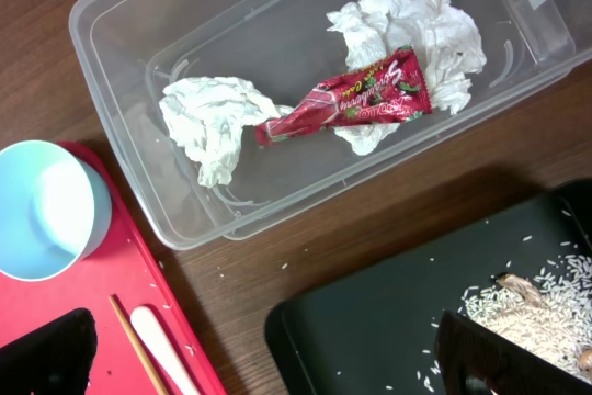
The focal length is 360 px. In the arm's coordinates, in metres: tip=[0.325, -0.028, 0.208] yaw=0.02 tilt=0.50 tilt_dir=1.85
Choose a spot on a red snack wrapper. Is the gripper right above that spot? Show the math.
Red snack wrapper: at (376, 94)
Where the gripper would land: (300, 250)
Gap right in the picture ≈ 0.058 m
Gap up in the picture ≈ 0.123 m
Picture right, in the arm's axes = (cos(yaw), sin(yaw)) = (cos(0.02), sin(0.02)) = (1.000, 0.020)
Picture up, in the arm's axes = (-sin(yaw), cos(yaw)) = (-0.020, 1.000)
Move = gap right × picture right + gap up × picture up = 0.058 × (1.000, 0.020) + 0.123 × (-0.020, 1.000) = (0.056, 0.124) m
Target = tip + move = (0.325, -0.028) + (0.056, 0.124) = (0.381, 0.096) m
Length of the move = √(0.056² + 0.124²) = 0.136 m
Lined up (within 0.02 m)? 0.136 ≥ 0.02, so no
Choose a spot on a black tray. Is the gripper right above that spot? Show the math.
Black tray: at (350, 334)
Where the gripper would land: (300, 250)
Gap right in the picture ≈ 0.043 m
Gap up in the picture ≈ -0.069 m
Picture right, in the arm's axes = (cos(yaw), sin(yaw)) = (cos(0.02), sin(0.02)) = (1.000, 0.020)
Picture up, in the arm's axes = (-sin(yaw), cos(yaw)) = (-0.020, 1.000)
Move = gap right × picture right + gap up × picture up = 0.043 × (1.000, 0.020) + (-0.069) × (-0.020, 1.000) = (0.044, -0.068) m
Target = tip + move = (0.325, -0.028) + (0.044, -0.068) = (0.369, -0.096) m
Length of the move = √(0.044² + (-0.068)²) = 0.081 m
Lined up (within 0.02 m)? 0.081 ≥ 0.02, so no
